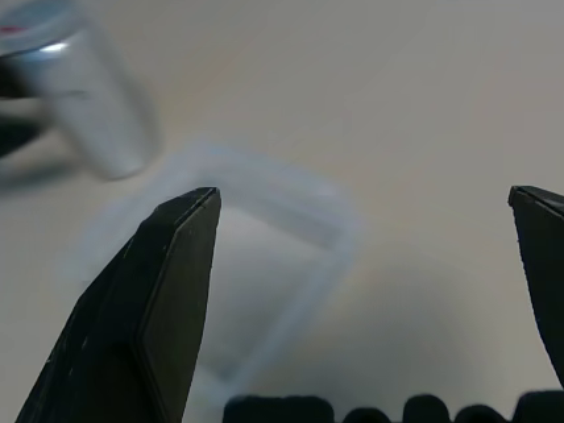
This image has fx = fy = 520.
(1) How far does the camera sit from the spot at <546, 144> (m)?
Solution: 0.265 m
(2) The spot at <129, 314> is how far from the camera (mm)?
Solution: 80 mm
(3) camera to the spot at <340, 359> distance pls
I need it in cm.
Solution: 21.6 cm
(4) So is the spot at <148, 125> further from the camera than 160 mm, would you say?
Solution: yep
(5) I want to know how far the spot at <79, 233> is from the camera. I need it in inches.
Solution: 12.6 in
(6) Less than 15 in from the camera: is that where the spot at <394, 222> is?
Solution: yep
